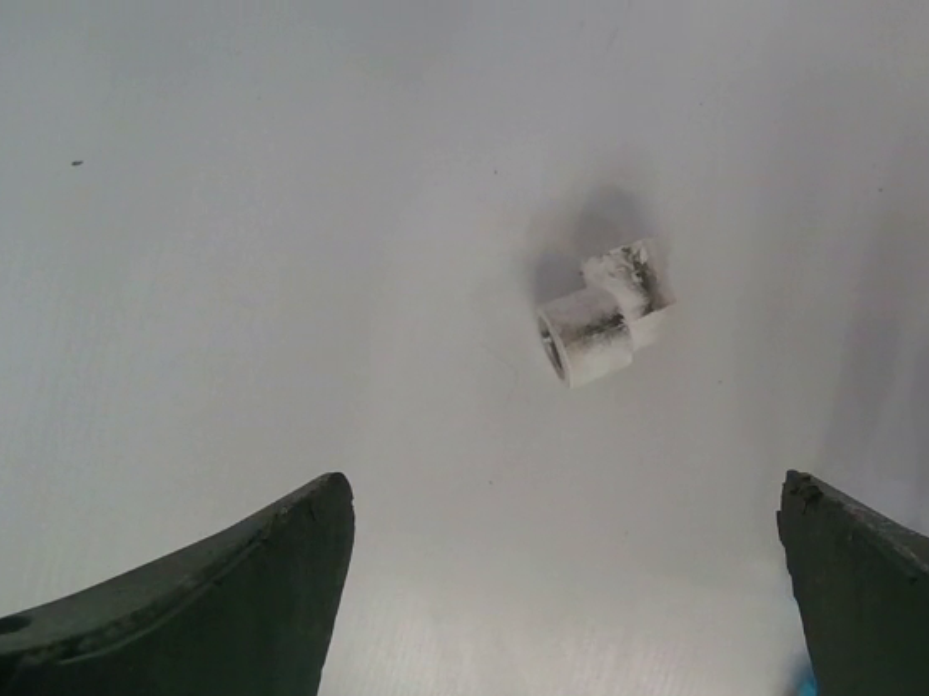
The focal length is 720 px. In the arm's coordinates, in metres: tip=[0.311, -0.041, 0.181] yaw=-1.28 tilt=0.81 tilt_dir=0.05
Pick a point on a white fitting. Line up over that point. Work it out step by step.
White fitting: at (602, 321)
Where the gripper would land: (474, 405)
Gap right in the picture ≈ 0.048 m
Gap up in the picture ≈ 0.036 m
Picture right, in the arm's axes = (cos(yaw), sin(yaw)) = (cos(-1.28), sin(-1.28)) = (0.287, -0.958)
Picture up, in the arm's axes = (-sin(yaw), cos(yaw)) = (0.958, 0.287)
Move = gap right × picture right + gap up × picture up = 0.048 × (0.287, -0.958) + 0.036 × (0.958, 0.287) = (0.048, -0.036) m
Goal = tip + move = (0.311, -0.041) + (0.048, -0.036) = (0.359, -0.077) m
Distance to move = √(0.048² + (-0.036)²) = 0.060 m
Lined up before the move (within 0.02 m)? 0.060 ≥ 0.02, so no
